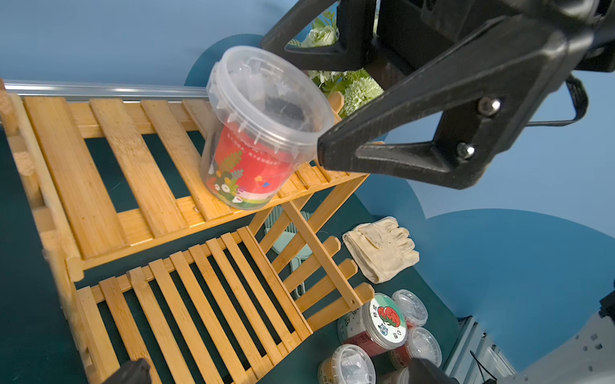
> Between the spot at x=273, y=244 and the spot at x=514, y=166, what's closest to the camera?
The spot at x=273, y=244
> Depth to the spot at x=545, y=305, please. (in cm)
~62.7cm
> Is the spot at x=478, y=295 nearer the camera than the spot at x=472, y=137 is? Yes or no?
No
> The spot at x=600, y=223 — depth, in cm?
~55.5cm
